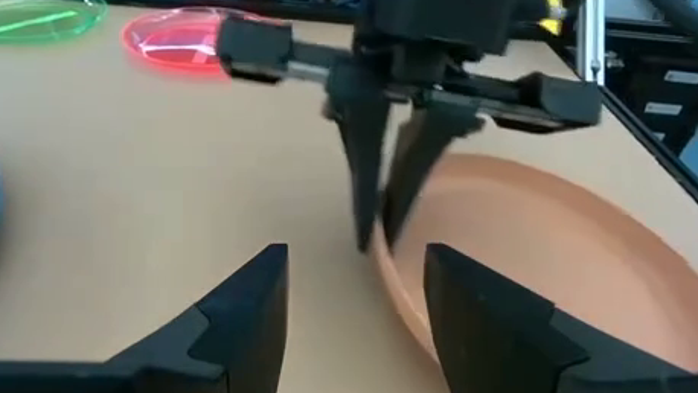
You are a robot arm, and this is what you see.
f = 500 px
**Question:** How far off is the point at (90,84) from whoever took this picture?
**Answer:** approx. 15.6 inches

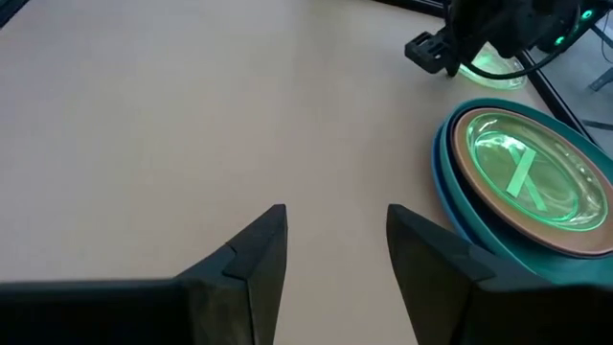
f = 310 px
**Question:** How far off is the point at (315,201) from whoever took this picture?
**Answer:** approx. 11.0 inches

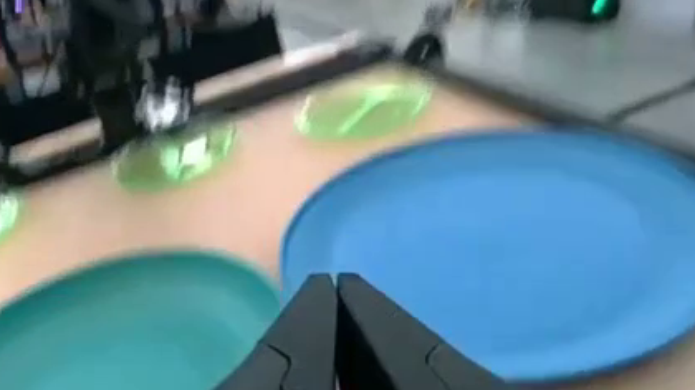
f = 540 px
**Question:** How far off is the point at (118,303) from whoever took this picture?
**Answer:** approx. 14.3 inches

